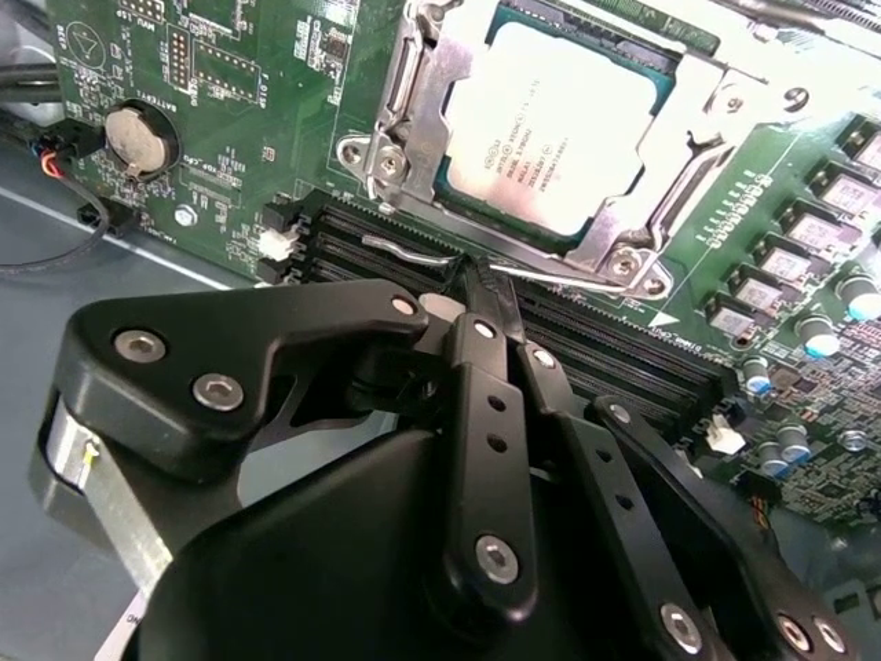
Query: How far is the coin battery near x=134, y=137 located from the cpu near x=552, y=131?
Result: Measured in 3D, the distance from the coin battery near x=134, y=137 to the cpu near x=552, y=131 is 12.7 cm.
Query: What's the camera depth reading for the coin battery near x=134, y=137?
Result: Seen from the camera, the coin battery near x=134, y=137 lies at a depth of 16.6 cm.
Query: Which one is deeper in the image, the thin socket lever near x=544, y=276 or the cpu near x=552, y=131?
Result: Checking the cpu near x=552, y=131 against the thin socket lever near x=544, y=276, the farther from the camera turns out to be the thin socket lever.
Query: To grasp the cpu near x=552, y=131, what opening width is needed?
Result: Measured across, the cpu near x=552, y=131 comes to 4.5 cm.
